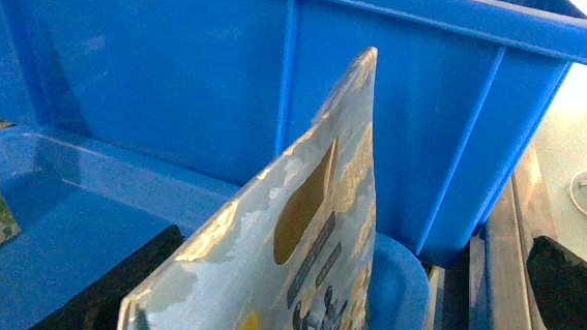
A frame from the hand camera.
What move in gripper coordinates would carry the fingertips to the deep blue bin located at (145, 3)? left 10.5 cm / up 2.6 cm / forward 15.3 cm
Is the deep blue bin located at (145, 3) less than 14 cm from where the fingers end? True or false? false
